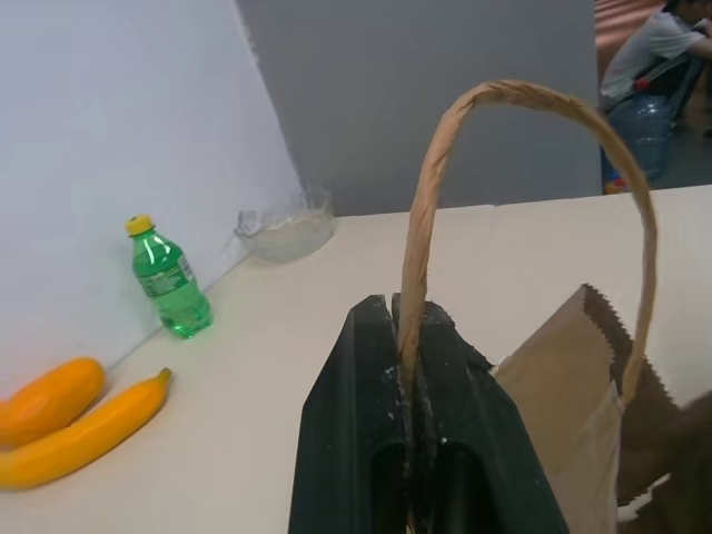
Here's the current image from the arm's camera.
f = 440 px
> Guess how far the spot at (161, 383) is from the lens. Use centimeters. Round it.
46 cm
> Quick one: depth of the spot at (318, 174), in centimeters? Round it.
83 cm
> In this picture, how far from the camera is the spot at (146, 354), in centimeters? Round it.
57 cm
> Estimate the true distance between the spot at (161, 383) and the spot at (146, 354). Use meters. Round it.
0.13 m
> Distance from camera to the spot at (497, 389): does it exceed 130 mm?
no
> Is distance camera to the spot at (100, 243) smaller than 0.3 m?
no
